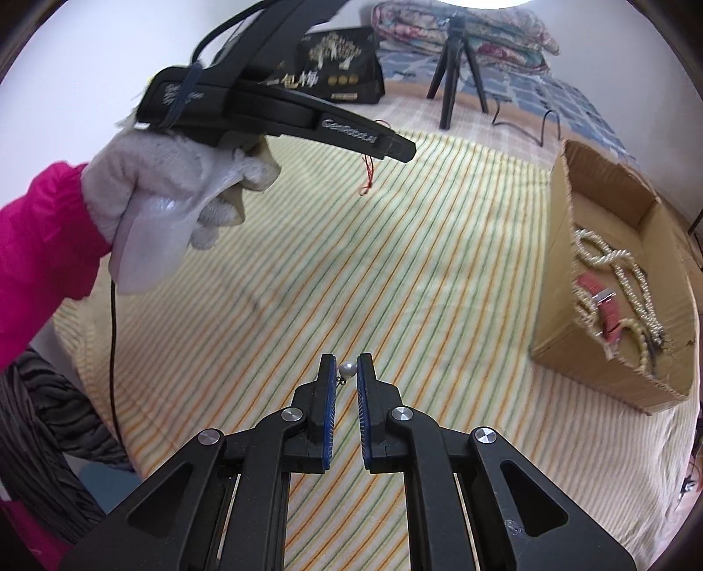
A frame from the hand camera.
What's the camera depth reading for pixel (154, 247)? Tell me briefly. In this image, the depth of pixel (154, 247) is roughly 11.8 cm.
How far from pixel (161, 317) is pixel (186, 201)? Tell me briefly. The direct distance between pixel (186, 201) and pixel (161, 317) works out to 15.1 cm.
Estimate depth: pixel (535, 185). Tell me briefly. Pixel (535, 185) has a depth from the camera of 24.1 cm.
